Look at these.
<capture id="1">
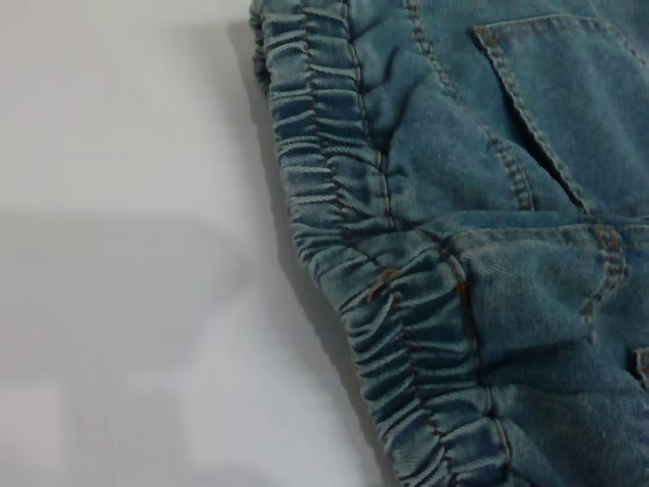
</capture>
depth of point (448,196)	25 cm
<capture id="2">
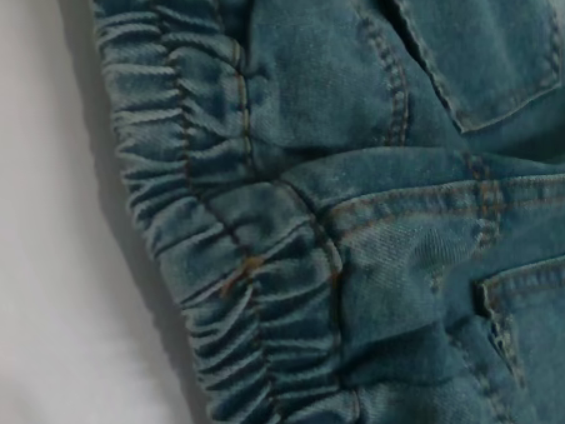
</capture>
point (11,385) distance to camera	17 cm
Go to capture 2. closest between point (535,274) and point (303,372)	point (303,372)
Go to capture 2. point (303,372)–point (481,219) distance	8 cm
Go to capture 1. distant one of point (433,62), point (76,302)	point (433,62)
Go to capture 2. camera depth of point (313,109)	23 cm
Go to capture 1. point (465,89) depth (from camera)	28 cm
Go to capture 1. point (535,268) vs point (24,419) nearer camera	point (24,419)
